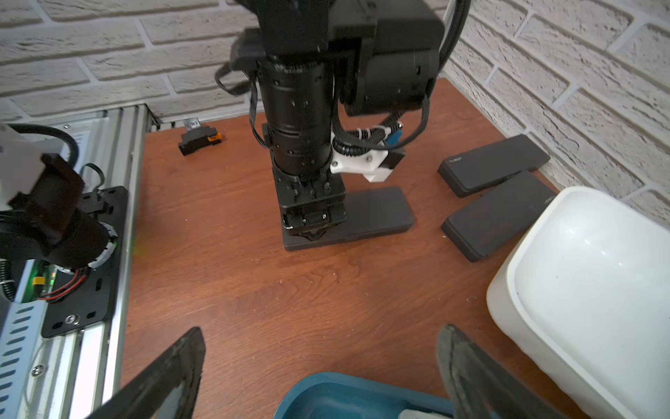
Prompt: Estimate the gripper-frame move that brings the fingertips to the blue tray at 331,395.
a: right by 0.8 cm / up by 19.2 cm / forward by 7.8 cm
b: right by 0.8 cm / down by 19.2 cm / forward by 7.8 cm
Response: b

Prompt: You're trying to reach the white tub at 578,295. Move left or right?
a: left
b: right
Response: b

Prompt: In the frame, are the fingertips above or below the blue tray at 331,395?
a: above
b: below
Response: a

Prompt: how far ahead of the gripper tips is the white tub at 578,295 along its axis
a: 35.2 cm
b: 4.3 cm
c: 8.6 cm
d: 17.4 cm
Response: d

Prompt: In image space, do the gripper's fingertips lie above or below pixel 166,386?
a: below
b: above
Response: b

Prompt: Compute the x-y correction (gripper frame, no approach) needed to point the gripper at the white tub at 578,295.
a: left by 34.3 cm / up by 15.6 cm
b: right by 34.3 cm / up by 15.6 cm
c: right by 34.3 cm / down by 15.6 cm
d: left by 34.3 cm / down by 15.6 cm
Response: c

